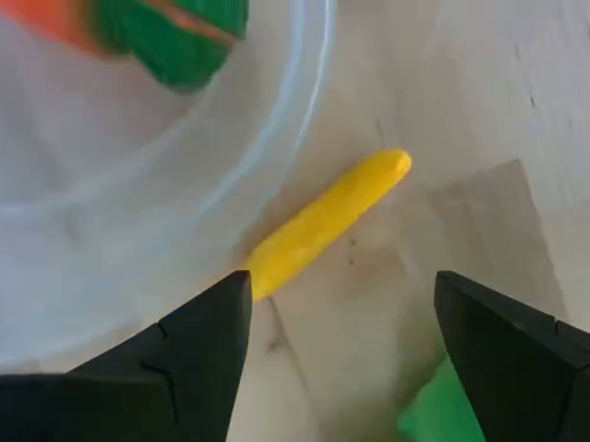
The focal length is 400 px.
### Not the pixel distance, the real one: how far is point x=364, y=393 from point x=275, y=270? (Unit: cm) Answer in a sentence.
Measured point to point, point x=364, y=393 and point x=275, y=270 are 5.5 centimetres apart.

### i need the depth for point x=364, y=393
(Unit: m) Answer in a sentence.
The distance from the camera to point x=364, y=393 is 0.136 metres.

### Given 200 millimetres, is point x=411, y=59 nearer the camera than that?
yes

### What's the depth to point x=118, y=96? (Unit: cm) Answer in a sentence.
Point x=118, y=96 sits 12.7 centimetres from the camera.

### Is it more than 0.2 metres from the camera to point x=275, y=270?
no

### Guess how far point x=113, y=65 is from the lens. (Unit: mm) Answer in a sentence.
Measured from the camera, point x=113, y=65 is 125 millimetres away.

